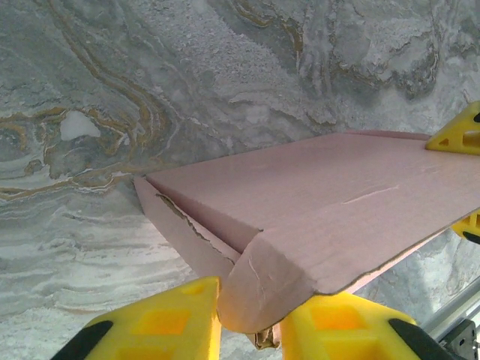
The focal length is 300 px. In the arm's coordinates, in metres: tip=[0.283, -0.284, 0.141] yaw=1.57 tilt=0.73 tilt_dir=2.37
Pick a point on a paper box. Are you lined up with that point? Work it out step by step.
Paper box: at (297, 220)
Going straight down, the gripper lands at: (197, 265)
Gap right in the image ≈ 0.013 m
Gap up in the image ≈ 0.023 m
Image right, in the arm's axes = (cos(yaw), sin(yaw)) = (cos(1.57), sin(1.57)) = (0.001, 1.000)
Image up, in the arm's axes = (-sin(yaw), cos(yaw)) = (-1.000, 0.001)
Move = gap right × image right + gap up × image up = 0.013 × (0.001, 1.000) + 0.023 × (-1.000, 0.001) = (-0.023, 0.013) m
Goal = tip + move = (0.283, -0.284) + (-0.023, 0.013) = (0.260, -0.271) m
Distance to move = √((-0.023)² + 0.013²) = 0.026 m
Lined up (within 0.02 m)? 0.026 ≥ 0.02, so no
